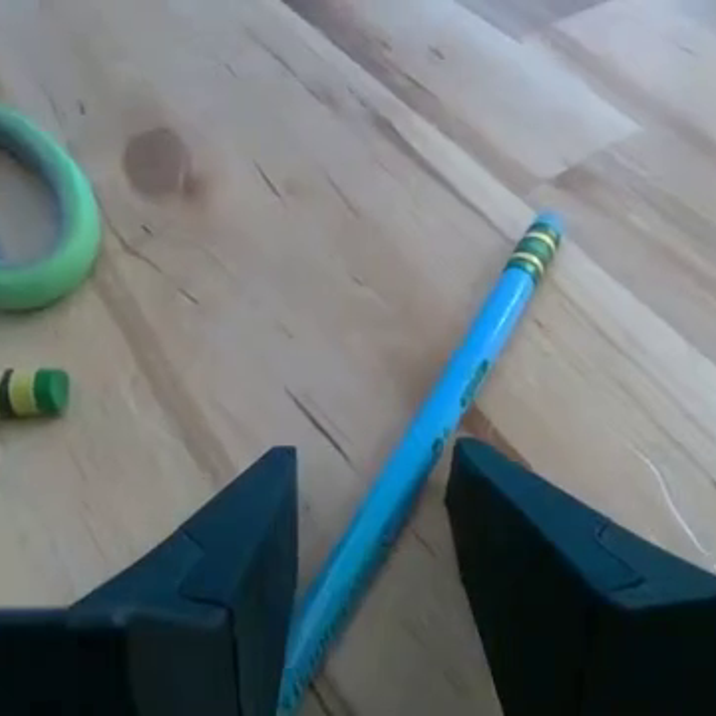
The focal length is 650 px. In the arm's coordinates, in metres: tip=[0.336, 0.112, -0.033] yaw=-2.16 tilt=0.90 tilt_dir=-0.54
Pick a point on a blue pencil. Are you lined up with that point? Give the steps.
Blue pencil: at (430, 442)
Spot straight below the gripper: (377, 468)
Gap right in the picture ≈ 0.007 m
Gap up in the picture ≈ -0.004 m
Picture right, in the arm's axes = (cos(yaw), sin(yaw)) = (cos(-2.16), sin(-2.16)) = (-0.556, -0.831)
Picture up, in the arm's axes = (-sin(yaw), cos(yaw)) = (0.831, -0.556)
Move = gap right × picture right + gap up × picture up = 0.007 × (-0.556, -0.831) + (-0.004) × (0.831, -0.556) = (-0.007, -0.004) m
Goal = tip + move = (0.336, 0.112) + (-0.007, -0.004) = (0.329, 0.108) m
Length of the move = √((-0.007)² + (-0.004)²) = 0.008 m
Lined up (within 0.02 m)? 0.008 < 0.02, so yes
